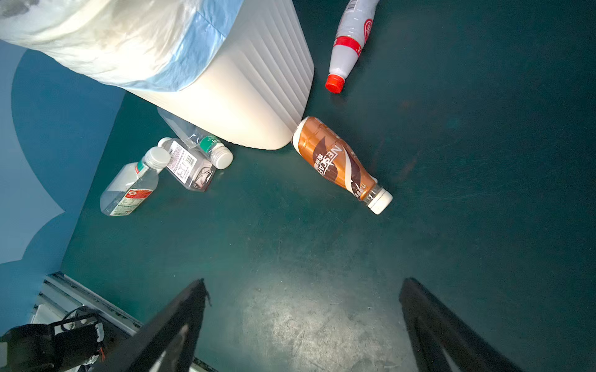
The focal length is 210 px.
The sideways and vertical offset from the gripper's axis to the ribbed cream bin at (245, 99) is 6.2 centimeters to the left and 4.7 centimeters up.
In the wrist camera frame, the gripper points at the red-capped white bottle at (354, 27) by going up.
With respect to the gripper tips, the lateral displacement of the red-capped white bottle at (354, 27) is 9.5 centimeters to the right.
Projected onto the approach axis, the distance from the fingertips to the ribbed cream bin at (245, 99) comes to 20.0 centimeters.
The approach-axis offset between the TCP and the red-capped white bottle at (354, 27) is 34.1 centimeters.
